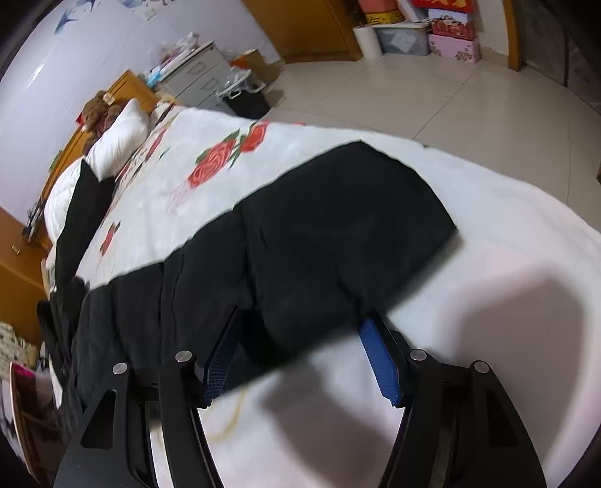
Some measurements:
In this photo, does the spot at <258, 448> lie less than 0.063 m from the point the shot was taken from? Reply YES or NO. NO.
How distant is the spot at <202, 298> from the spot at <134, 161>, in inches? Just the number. 35
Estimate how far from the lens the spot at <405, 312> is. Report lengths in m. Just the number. 0.10
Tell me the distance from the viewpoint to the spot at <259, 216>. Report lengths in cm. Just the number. 15
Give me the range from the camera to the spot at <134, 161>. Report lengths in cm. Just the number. 69
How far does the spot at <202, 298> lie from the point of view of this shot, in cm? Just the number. 14
